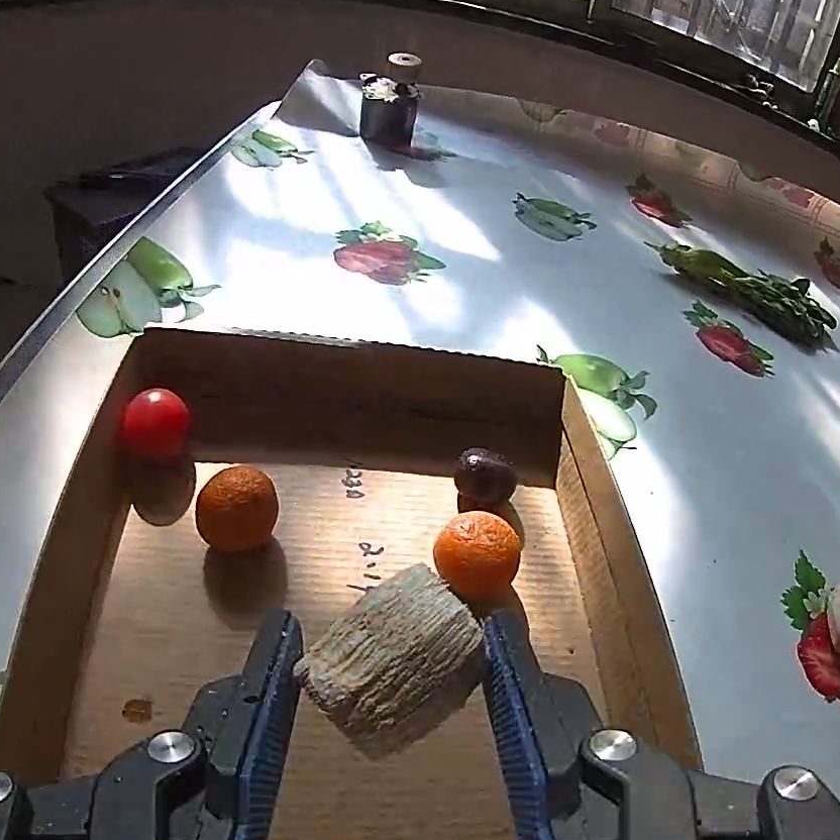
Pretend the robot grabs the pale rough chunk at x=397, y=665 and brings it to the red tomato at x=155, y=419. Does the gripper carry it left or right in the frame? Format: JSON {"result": "left"}
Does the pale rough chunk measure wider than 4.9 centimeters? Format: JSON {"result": false}
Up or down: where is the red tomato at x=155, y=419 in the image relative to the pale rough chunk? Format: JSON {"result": "up"}
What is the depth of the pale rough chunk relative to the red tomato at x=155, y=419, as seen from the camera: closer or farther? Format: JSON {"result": "closer"}
